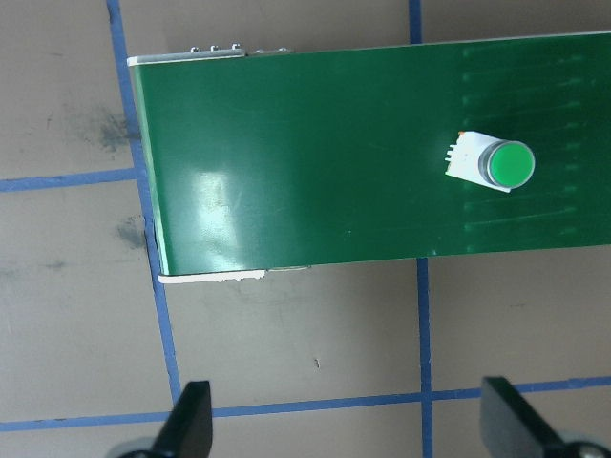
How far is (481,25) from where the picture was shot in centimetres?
36.2

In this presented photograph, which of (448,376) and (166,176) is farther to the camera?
(448,376)

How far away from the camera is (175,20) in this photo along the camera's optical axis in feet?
1.185

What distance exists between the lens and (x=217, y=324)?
0.416m

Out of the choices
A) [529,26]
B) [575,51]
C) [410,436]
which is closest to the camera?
[575,51]

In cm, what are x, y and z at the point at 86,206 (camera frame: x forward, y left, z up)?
(39.3, 20.0, 1.8)

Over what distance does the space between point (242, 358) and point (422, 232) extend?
0.215 meters

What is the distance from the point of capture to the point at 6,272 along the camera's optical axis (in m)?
0.405

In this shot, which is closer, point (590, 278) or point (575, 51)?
point (575, 51)

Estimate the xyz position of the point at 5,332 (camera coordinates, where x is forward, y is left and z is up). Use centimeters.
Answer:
(41.7, 29.1, -10.1)

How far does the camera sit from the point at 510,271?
1.330 feet

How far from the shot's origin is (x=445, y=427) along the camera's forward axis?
0.438 metres

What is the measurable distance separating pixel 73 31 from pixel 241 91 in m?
0.170

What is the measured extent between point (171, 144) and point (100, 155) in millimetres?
107

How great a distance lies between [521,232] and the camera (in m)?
0.327

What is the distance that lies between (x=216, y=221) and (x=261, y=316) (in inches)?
4.98

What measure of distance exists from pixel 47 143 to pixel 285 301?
251 millimetres

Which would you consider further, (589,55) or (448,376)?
(448,376)

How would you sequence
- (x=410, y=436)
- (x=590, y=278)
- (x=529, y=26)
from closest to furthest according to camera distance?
1. (x=529, y=26)
2. (x=590, y=278)
3. (x=410, y=436)

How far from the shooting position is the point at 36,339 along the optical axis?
0.419 metres

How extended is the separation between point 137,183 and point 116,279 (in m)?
0.092

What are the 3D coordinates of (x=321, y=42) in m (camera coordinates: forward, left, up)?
(0.365, -0.008, 0.152)

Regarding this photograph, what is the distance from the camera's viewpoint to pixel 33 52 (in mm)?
366
